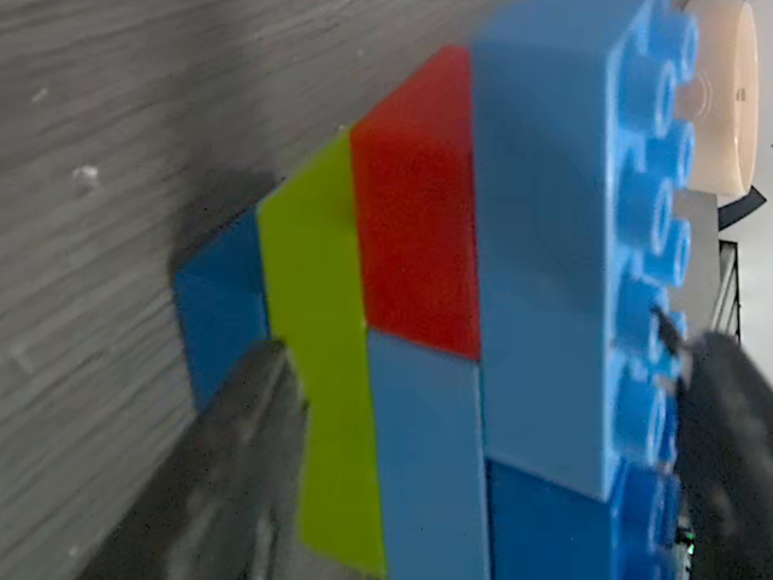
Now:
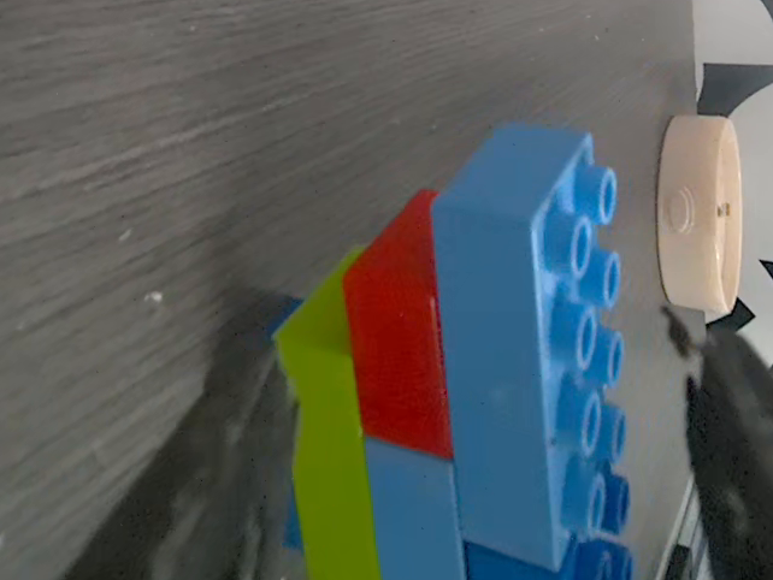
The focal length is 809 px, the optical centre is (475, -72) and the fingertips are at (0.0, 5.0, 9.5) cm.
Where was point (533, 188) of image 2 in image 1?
[606, 25]
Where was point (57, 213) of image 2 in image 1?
out of view
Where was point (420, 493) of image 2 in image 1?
[436, 401]
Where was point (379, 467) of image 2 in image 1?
[386, 367]
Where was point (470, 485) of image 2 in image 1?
[500, 393]
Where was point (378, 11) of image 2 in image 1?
out of view
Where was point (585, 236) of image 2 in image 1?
[669, 89]
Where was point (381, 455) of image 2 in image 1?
[388, 353]
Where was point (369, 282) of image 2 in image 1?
[384, 142]
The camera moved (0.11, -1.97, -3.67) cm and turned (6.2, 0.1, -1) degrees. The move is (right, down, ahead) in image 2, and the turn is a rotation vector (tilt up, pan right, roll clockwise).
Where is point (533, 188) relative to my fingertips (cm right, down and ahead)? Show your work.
Same point in image 1: (606, 25)
Lens distortion: small, but non-square pixels can throw off triangulation
Depth ~ 13.8 cm
Right of the camera ~ 1.0 cm
Down from the camera ~ 4.2 cm
From the fingertips = (right, down, depth) - fingertips = (1.0, 4.2, 13.8) - (0.0, 5.0, 9.5) = (1.0, -0.8, 4.3) cm
Would closing now pinch that exact spot? no
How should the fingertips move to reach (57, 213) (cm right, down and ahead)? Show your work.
Same point in image 1: out of view, so can't triangulate
Depth ~ 13.9 cm
Right of the camera ~ -7.2 cm
Down from the camera ~ 4.6 cm
From the fingertips = (right, down, depth) - fingertips = (-7.2, 4.6, 13.9) - (0.0, 5.0, 9.5) = (-7.2, -0.4, 4.4) cm
Would closing now pinch that exact spot? no
